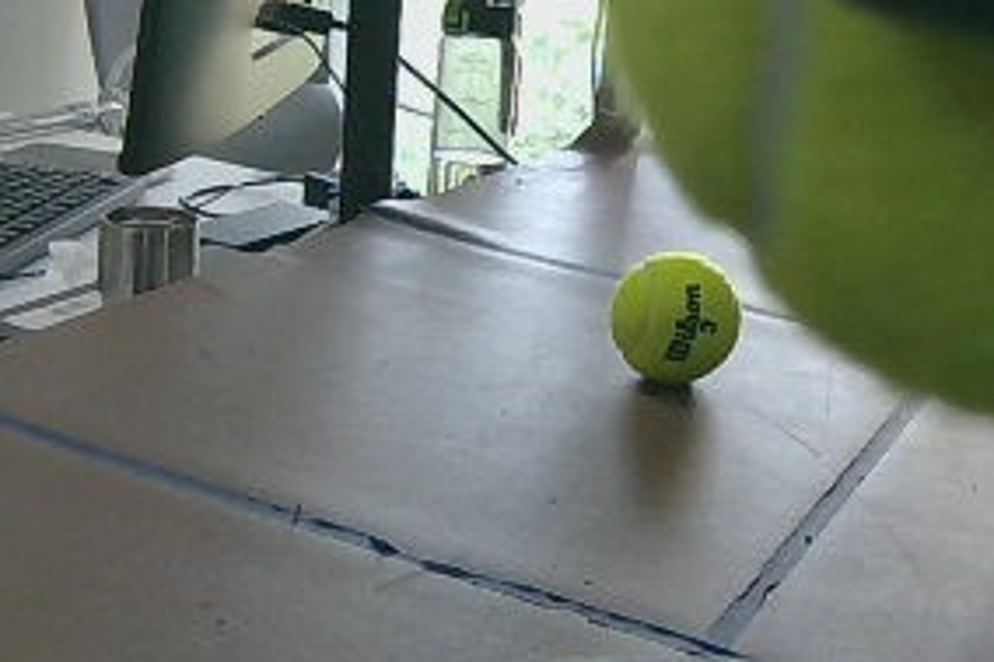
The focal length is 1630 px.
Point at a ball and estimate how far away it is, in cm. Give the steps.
Location: (677, 316)
Endpoints: (632, 275), (719, 362)
Apparent size = sqrt((719 - 632)**2 + (362 - 275)**2) = 123 px
Real size ~ 6.2 cm
Depth = focal length * real size / apparent size = 1630 * 6.2 / 123 = 82.2 cm
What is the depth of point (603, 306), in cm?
96.6
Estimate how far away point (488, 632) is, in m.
0.576
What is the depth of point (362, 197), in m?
1.248
